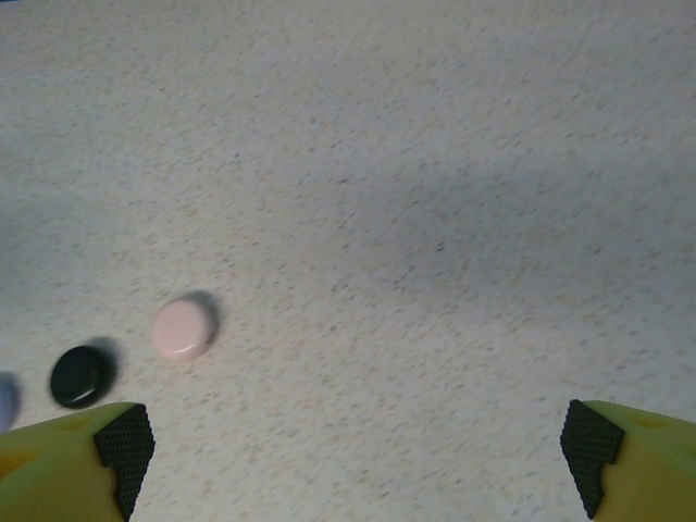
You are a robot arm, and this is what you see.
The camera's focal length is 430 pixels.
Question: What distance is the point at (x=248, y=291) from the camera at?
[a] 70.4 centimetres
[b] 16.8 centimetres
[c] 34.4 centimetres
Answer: c

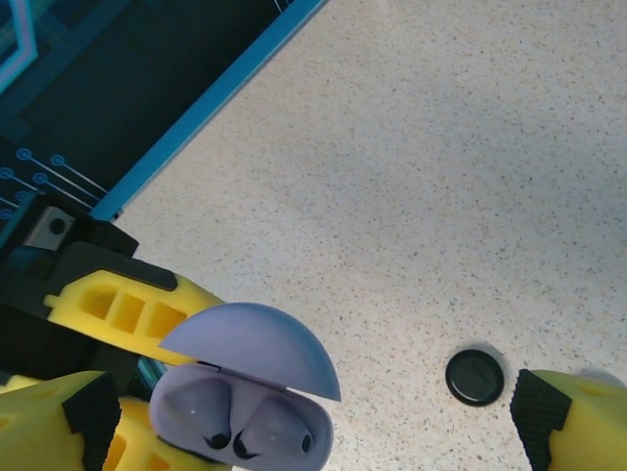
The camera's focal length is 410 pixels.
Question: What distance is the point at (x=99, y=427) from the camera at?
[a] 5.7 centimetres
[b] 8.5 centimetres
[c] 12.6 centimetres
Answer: b

